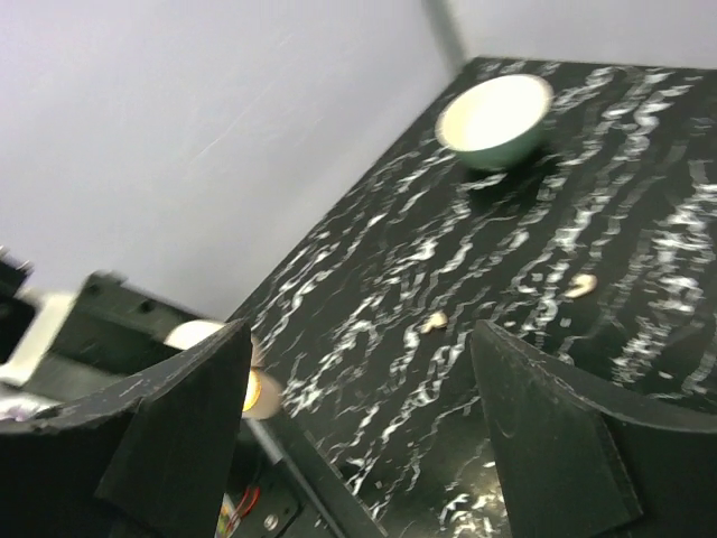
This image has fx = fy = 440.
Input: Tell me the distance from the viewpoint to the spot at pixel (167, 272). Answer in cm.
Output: 71.5 cm.
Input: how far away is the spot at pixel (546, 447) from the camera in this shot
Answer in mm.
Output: 87 mm.
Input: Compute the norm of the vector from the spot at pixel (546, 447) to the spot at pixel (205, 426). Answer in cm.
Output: 7.8 cm.
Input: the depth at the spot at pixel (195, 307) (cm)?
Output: 77.1 cm.
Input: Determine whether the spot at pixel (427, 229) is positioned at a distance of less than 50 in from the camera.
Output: Yes.
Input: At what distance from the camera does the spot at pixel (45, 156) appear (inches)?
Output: 22.1 in.
